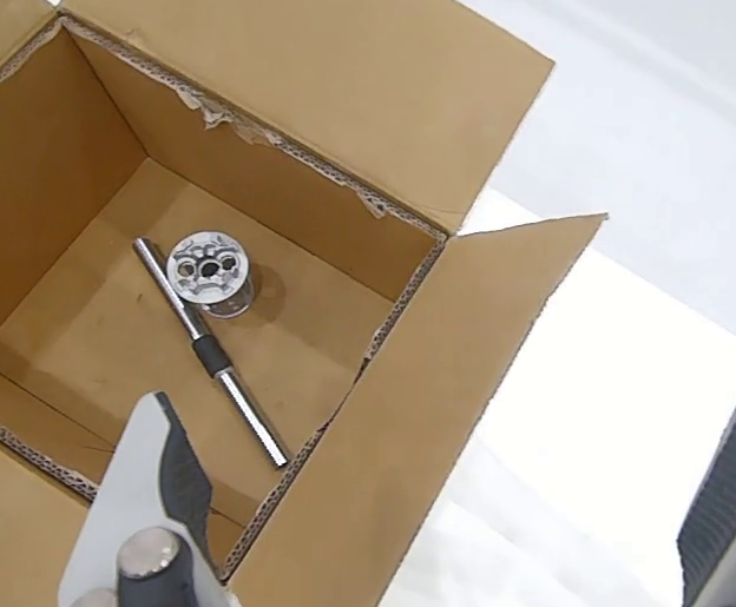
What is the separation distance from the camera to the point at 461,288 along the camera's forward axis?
0.30 metres

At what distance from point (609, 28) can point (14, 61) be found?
4.584 feet

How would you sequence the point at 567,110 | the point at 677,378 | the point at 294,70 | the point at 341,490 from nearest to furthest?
1. the point at 341,490
2. the point at 294,70
3. the point at 677,378
4. the point at 567,110

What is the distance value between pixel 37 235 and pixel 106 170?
7.4 cm

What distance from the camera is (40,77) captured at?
0.43m

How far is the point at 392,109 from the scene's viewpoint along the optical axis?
35.3 cm

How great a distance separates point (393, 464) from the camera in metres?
0.25

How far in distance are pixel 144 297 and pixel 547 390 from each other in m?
0.34

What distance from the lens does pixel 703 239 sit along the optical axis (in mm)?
1194

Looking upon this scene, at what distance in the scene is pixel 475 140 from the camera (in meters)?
0.34

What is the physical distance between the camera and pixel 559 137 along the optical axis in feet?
4.21

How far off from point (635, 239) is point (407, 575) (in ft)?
3.31

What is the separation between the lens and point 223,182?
50.0 cm

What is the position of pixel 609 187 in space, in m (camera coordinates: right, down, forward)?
(0.542, -0.255, 1.239)

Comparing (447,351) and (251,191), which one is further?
(251,191)

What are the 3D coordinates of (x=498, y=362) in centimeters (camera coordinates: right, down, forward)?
(5.2, 2.7, 23.0)

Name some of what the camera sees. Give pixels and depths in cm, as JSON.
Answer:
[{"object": "open cardboard box", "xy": [309, 6], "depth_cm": 36.5}, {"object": "thin metal rod", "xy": [210, 349], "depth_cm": 46.9}, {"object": "round metal disc", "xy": [210, 268], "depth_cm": 45.4}]

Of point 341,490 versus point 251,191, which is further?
point 251,191
